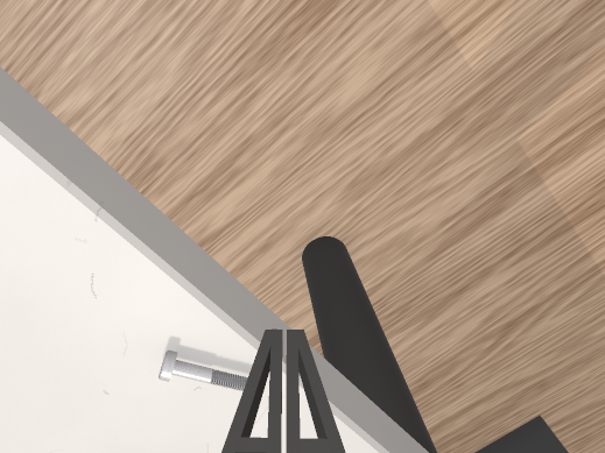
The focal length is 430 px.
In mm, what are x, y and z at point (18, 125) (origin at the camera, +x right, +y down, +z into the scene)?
(-78, -28, 113)

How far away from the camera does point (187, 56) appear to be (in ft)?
2.182

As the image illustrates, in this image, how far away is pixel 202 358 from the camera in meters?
0.144

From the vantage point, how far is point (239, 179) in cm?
75.7

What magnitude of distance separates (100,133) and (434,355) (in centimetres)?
81.5

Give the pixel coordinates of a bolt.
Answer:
(198,373)

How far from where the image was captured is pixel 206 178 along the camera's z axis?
74.9cm

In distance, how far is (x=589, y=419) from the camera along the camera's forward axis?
1.112m

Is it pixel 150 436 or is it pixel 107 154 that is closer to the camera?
pixel 150 436

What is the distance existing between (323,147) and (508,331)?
1.941 ft

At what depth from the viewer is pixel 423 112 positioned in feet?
2.445

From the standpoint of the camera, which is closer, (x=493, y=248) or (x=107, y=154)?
(x=107, y=154)

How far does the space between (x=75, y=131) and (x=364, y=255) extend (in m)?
0.563

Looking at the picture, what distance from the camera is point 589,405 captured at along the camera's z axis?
109.0cm

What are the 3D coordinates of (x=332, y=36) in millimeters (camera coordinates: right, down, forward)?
(47, -298, 679)

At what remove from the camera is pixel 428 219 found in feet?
2.727

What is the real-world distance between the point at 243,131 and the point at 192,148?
0.091 meters

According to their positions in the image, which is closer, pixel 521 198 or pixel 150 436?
pixel 150 436
